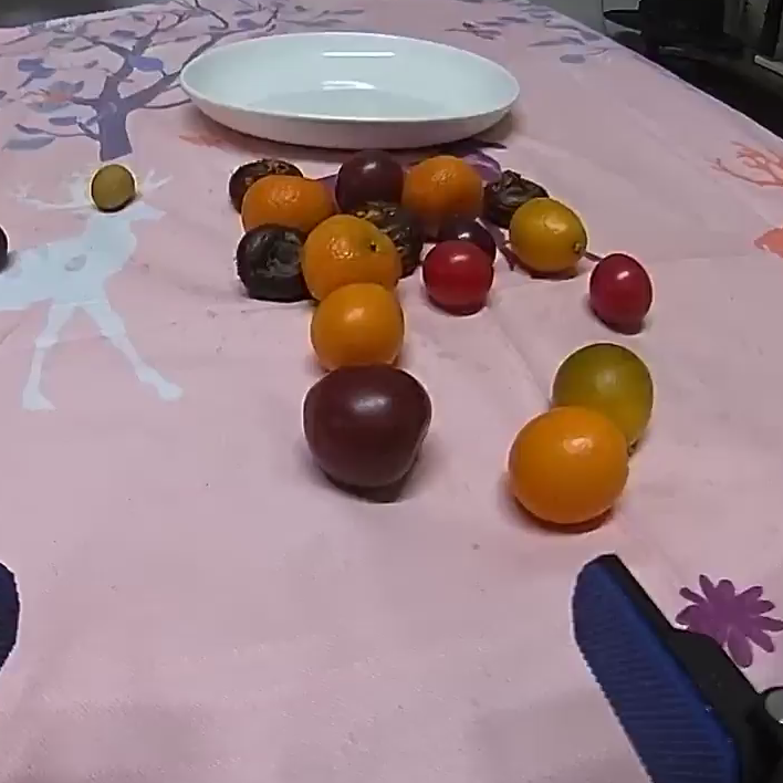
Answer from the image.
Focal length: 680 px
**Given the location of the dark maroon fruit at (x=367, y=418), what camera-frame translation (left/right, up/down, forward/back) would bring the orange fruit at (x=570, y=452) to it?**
60mm to the left; 10mm up; 15mm forward

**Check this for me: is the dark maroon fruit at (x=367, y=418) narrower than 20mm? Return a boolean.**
False

